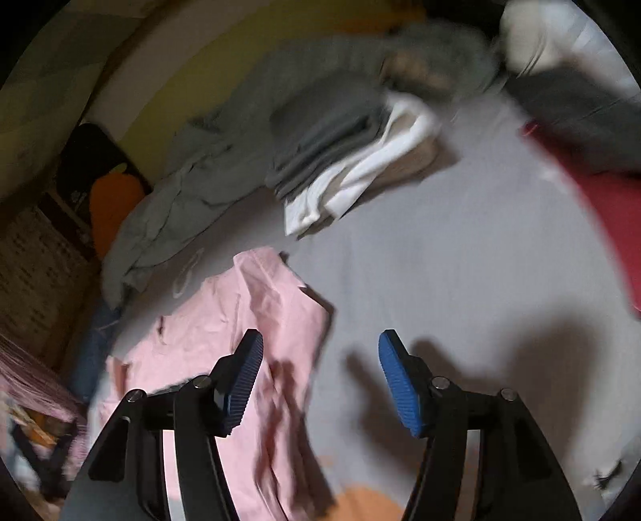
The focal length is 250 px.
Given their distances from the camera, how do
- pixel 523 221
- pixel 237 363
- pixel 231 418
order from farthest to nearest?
1. pixel 523 221
2. pixel 237 363
3. pixel 231 418

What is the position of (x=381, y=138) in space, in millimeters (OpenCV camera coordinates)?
(59, -127, 208)

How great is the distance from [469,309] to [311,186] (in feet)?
0.676

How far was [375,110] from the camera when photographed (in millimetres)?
195

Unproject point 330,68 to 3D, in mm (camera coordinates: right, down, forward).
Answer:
(24, -496, 452)

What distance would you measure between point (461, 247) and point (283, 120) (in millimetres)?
265

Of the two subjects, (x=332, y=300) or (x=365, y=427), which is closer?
(x=365, y=427)

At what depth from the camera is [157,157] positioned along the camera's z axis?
893 millimetres

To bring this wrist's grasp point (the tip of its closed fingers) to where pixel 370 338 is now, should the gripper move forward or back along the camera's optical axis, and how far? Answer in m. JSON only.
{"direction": "forward", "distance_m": 0.038}

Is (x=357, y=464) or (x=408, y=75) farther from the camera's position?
(x=408, y=75)

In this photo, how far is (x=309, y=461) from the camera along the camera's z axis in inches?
5.25

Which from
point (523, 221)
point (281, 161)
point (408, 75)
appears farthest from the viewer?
point (408, 75)

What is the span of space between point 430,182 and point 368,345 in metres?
0.162

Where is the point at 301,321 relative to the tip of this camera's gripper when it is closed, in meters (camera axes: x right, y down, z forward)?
(-0.017, 0.007, 0.078)

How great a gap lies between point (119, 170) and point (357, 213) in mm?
1241

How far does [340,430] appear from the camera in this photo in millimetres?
140

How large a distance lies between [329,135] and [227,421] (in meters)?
0.245

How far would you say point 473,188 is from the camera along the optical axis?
6.89 inches

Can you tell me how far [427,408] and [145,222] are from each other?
93.8 cm

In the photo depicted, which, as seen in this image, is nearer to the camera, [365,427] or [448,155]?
[365,427]

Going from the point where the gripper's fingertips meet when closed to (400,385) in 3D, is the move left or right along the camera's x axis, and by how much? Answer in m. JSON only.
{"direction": "right", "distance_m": 0.029}

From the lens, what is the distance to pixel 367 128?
0.688ft

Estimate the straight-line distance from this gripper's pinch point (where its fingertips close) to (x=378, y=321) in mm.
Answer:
58

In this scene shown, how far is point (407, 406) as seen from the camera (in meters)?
0.072

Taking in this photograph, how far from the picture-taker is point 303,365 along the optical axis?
18.2 centimetres

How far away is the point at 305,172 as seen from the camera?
260 mm

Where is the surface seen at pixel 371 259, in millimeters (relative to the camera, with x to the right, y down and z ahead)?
(43, -9, 205)
